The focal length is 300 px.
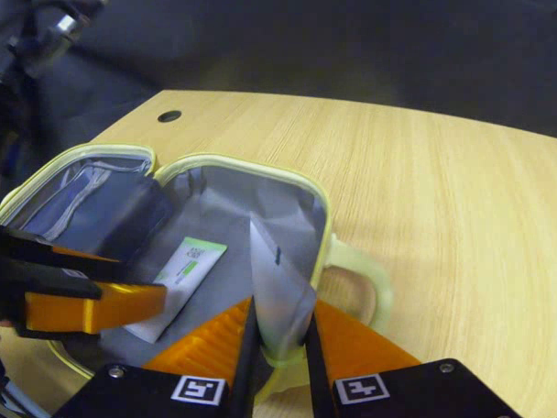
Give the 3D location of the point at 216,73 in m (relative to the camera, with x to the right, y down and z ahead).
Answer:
(-0.135, -0.328, 0.567)

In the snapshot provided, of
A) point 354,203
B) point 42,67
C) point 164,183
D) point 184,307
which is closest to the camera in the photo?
point 184,307

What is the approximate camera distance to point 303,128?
1.623 ft

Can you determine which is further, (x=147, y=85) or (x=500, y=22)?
(x=147, y=85)

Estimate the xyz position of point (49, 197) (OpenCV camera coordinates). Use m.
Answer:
(-0.355, -0.007, 0.359)

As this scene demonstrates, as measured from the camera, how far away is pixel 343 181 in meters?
0.40

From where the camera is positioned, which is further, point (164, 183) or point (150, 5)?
point (150, 5)

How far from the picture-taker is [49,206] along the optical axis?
0.35 m

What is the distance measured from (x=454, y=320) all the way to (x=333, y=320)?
0.22 meters

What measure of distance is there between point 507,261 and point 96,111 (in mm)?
991

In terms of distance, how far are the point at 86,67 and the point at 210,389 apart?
2.923 ft

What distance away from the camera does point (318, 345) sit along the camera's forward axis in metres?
0.10

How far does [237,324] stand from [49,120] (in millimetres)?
1001

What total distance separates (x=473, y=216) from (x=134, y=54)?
0.78 meters

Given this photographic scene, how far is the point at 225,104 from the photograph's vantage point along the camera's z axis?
1.901ft

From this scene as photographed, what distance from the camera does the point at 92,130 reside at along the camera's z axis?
0.73 m

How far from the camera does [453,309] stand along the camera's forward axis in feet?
0.85

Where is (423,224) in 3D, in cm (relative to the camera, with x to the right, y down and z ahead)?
(18.1, 2.6, 33.8)

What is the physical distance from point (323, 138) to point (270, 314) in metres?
0.40

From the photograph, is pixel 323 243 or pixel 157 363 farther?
pixel 323 243

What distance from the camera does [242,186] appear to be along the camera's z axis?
1.136 feet

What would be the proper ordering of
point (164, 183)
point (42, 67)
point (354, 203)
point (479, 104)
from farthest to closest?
point (42, 67), point (479, 104), point (354, 203), point (164, 183)

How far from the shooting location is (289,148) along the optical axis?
46.0 cm
